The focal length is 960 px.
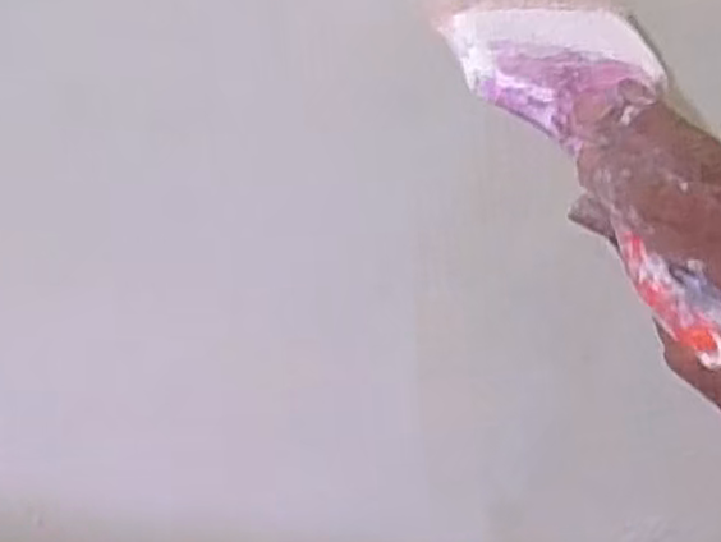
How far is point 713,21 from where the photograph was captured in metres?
0.416

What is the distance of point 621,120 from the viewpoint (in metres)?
0.290

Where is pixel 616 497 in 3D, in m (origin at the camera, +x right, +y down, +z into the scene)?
(0.162, 0.143, 0.592)

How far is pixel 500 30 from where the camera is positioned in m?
0.340

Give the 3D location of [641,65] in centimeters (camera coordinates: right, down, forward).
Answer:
(10.0, -7.3, 33.7)

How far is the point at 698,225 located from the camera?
0.838 feet

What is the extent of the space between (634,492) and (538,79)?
35.3 centimetres

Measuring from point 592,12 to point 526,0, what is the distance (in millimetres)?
25

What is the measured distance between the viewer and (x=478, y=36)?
13.24 inches

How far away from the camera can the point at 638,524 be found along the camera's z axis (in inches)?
23.55

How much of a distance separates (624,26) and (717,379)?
139 mm

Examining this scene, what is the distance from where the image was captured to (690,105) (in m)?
0.432

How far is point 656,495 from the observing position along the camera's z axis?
0.594 meters

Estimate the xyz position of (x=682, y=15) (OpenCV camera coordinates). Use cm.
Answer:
(14.0, -11.1, 41.3)

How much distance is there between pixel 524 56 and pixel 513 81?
14 mm

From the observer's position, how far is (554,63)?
330 millimetres

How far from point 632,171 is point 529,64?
0.072 meters

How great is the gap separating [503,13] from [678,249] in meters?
0.128
